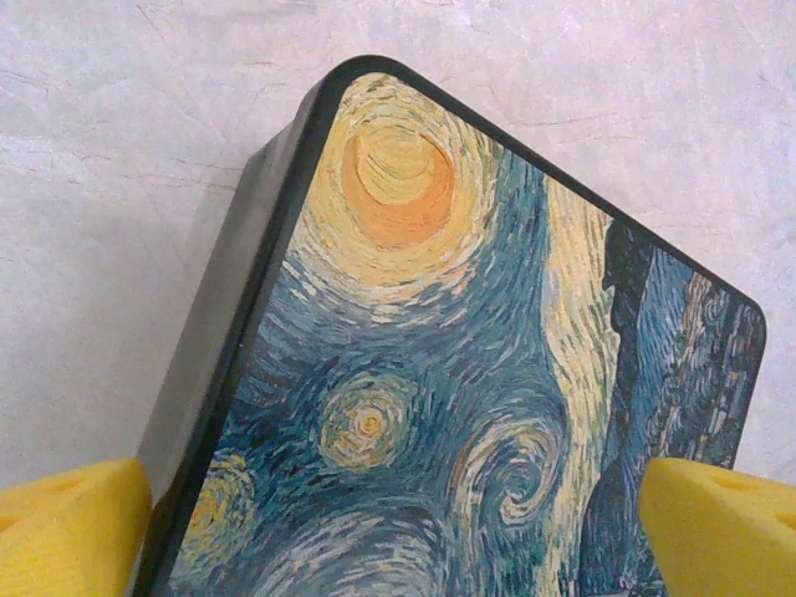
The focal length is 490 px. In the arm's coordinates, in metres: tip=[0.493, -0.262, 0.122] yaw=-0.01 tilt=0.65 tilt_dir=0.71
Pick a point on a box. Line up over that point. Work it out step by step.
Box: at (473, 373)
Spot straight below the gripper: (374, 470)
Error right in the image ≈ 0.026 m
Error up in the image ≈ 0.018 m
Image right, in the arm's axes = (cos(yaw), sin(yaw)) = (cos(-0.01), sin(-0.01)) = (1.000, -0.010)
Image up, in the arm's axes = (-sin(yaw), cos(yaw)) = (0.010, 1.000)
Move = error right × image right + error up × image up = 0.026 × (1.000, -0.010) + 0.018 × (0.010, 1.000) = (0.026, 0.018) m
Goal = tip + move = (0.493, -0.262) + (0.026, 0.018) = (0.519, -0.244) m
Length of the move = √(0.026² + 0.018²) = 0.032 m
Lined up before moving (within 0.02 m)? 0.032 ≥ 0.02, so no
